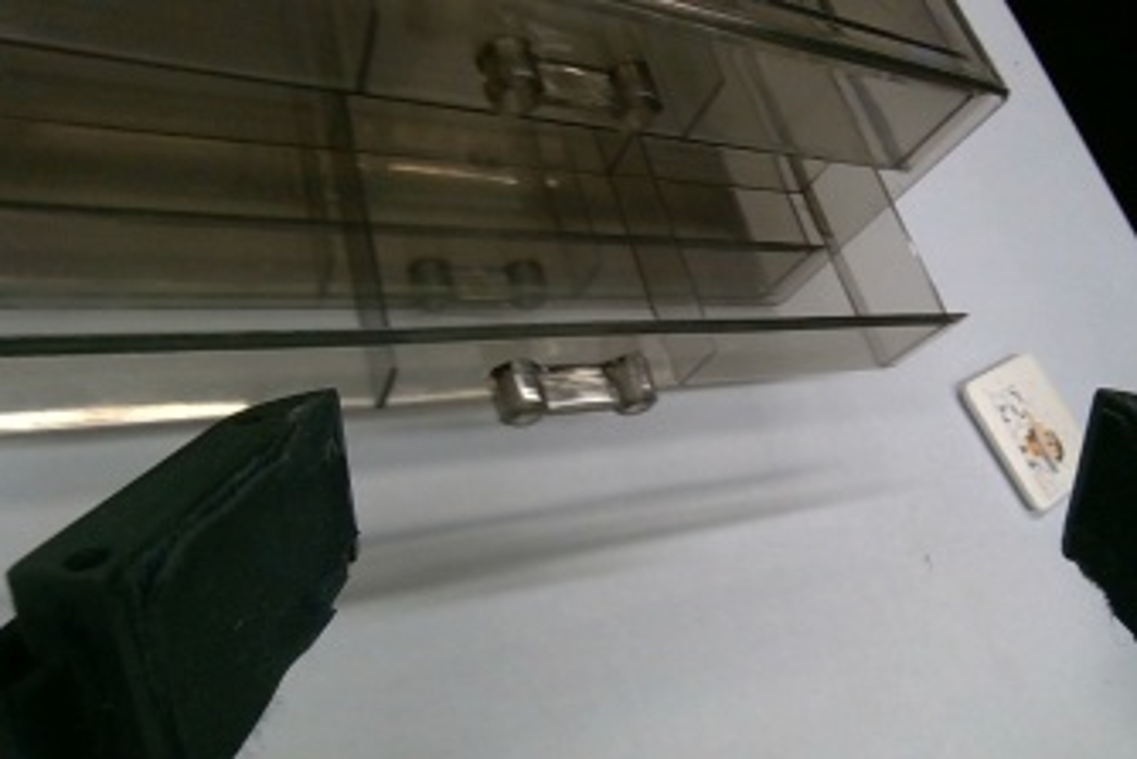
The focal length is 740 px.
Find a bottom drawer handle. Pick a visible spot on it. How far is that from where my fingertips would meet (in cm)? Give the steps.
Where the fingertips would meet: at (726, 421), depth ≈ 11.2 cm
Bottom drawer handle: at (573, 389), depth ≈ 14.8 cm
Ahead = object depth − fingertip depth = 14.8 − 11.2 = 3.6 cm
Right of the fingertips ≈ -2.7 cm
Down from the fingertips ≈ -0.6 cm
Straight-line distance = √(ahead² + right² + down²) = √(3.6² + (-2.7)² + (-0.6)²) = 4.5 cm
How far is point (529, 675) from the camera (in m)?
0.18
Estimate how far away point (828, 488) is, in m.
0.24
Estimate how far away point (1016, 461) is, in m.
0.29
